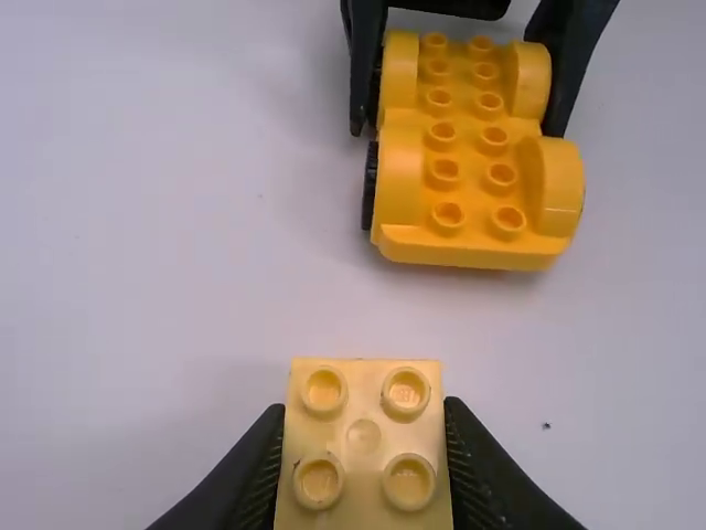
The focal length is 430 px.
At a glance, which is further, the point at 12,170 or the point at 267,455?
the point at 12,170

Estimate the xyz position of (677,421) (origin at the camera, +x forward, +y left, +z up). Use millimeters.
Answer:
(112, -83, -40)

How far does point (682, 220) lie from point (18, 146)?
0.234 m

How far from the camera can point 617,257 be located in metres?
0.139

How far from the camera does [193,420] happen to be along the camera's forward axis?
0.105m

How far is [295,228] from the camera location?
0.137 meters

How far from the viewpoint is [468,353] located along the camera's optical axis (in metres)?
0.118

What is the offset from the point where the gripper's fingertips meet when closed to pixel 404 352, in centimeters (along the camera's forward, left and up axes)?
(2.3, -1.1, 1.2)

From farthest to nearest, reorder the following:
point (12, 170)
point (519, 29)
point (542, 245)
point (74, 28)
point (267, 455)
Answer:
point (519, 29)
point (74, 28)
point (12, 170)
point (542, 245)
point (267, 455)

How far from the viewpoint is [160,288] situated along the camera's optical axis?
0.403 ft

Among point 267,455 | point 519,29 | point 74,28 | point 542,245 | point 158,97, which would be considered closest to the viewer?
point 267,455

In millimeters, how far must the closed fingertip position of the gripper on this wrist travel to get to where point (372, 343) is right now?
27

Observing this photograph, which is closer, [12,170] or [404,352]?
[404,352]

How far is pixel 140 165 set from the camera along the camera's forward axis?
14.7 centimetres

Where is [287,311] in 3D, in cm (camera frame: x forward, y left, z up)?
(12.2, 2.1, -1.2)

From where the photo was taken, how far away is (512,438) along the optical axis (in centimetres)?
10.7

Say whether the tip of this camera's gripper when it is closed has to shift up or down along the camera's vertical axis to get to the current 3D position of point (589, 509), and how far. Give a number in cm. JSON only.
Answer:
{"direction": "down", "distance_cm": 2.2}

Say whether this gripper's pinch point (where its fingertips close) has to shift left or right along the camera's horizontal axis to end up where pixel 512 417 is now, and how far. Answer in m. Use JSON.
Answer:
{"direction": "right", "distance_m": 0.038}

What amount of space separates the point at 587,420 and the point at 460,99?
0.105m

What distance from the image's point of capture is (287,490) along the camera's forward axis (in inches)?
3.09

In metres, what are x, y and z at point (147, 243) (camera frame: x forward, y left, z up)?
(0.131, 0.066, 0.008)

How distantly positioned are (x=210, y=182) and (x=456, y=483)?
11.8cm

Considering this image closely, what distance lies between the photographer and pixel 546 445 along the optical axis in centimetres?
10.7

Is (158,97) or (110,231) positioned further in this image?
(158,97)

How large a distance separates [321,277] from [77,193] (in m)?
0.086

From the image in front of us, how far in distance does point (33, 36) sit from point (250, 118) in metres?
0.107
